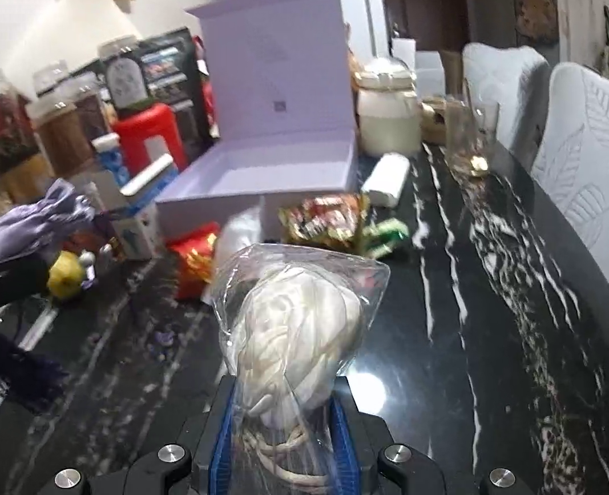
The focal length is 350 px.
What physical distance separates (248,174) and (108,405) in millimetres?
413

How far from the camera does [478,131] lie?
0.435 metres

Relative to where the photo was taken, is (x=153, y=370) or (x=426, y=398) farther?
(x=153, y=370)

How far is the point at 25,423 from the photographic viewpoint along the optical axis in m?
0.204

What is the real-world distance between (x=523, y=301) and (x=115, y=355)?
0.363 meters

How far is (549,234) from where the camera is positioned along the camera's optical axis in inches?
13.34

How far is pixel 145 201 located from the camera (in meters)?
0.376

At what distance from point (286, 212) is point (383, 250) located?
0.098 meters

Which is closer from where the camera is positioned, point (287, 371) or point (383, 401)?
point (287, 371)

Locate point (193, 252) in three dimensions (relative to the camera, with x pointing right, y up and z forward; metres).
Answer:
(-0.102, -0.003, 0.313)

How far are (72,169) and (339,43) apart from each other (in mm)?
399

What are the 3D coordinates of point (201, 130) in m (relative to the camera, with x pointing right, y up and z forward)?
(-0.174, 0.207, 0.570)

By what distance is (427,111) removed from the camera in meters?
0.512

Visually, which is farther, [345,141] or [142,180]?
[345,141]

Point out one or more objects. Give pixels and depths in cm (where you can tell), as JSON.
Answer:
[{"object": "glass jar", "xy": [389, 115]}, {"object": "red wrapper", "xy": [192, 258], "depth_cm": 31.0}, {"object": "pouch", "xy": [29, 229], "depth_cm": 12.2}, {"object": "box", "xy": [258, 178], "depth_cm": 53.4}]

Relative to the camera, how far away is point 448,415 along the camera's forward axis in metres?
0.191

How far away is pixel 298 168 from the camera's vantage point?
1.795 ft

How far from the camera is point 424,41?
3.256 meters
